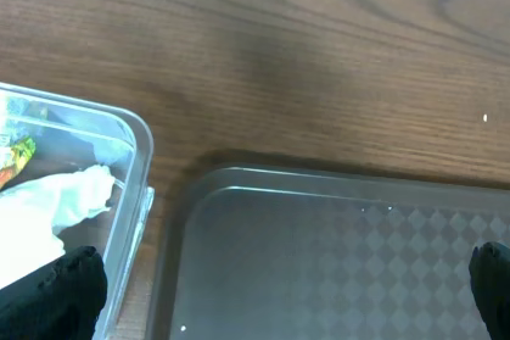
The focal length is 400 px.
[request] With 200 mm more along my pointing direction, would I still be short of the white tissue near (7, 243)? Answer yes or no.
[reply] No
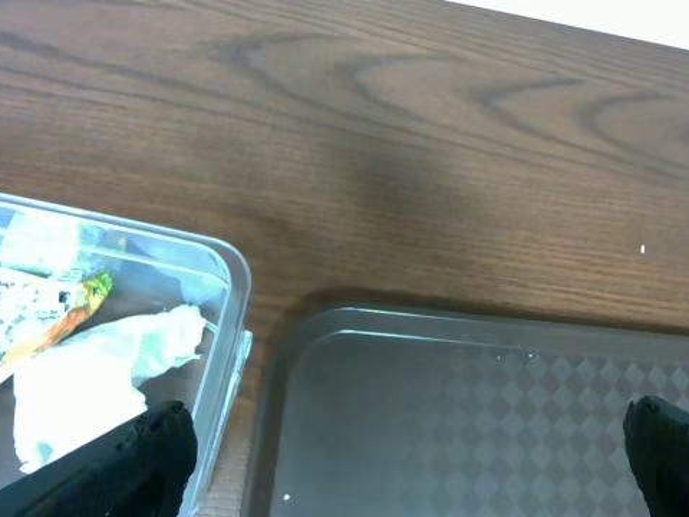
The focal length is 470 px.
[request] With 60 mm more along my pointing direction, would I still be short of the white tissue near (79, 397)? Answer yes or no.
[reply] Yes
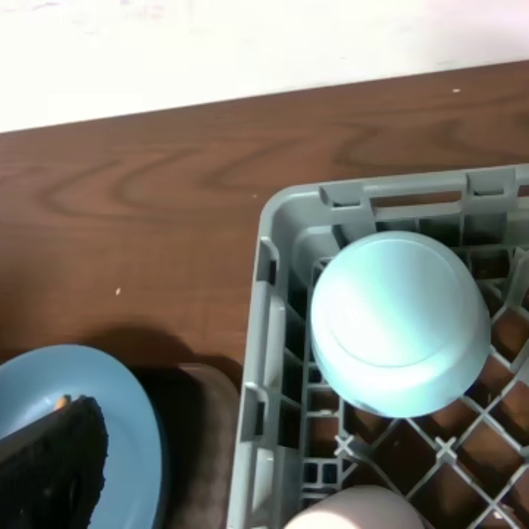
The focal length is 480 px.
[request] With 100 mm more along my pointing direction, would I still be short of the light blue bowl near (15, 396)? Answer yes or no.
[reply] Yes
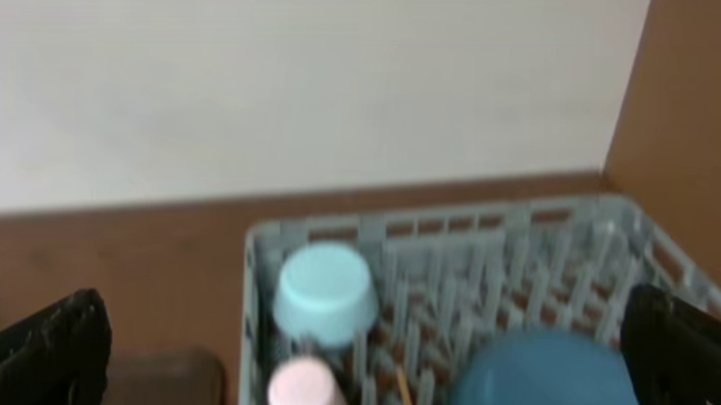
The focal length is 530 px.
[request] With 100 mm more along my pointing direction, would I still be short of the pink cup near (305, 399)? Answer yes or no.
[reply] Yes
